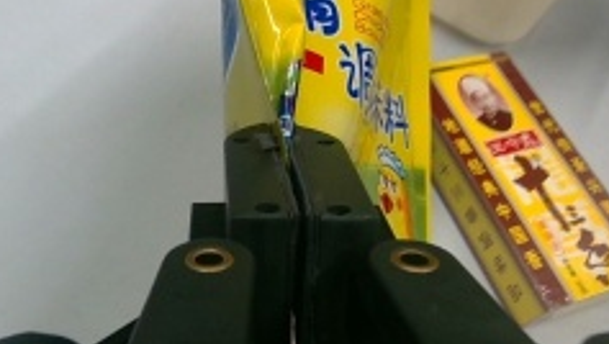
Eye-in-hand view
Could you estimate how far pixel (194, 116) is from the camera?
24.8 cm
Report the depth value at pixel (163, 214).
21.7 cm
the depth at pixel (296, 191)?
9.6 cm
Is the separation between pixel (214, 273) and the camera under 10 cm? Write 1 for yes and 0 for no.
1
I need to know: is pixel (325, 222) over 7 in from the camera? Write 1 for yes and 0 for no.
0
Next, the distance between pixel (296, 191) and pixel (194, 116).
16.2 cm
